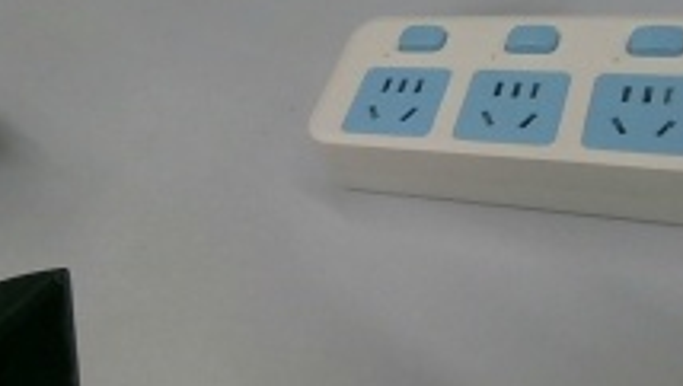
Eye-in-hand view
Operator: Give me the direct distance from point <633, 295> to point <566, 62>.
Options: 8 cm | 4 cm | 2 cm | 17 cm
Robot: 8 cm
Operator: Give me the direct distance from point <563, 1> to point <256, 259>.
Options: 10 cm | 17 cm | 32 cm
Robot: 17 cm
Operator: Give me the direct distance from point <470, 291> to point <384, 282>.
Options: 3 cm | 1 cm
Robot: 3 cm
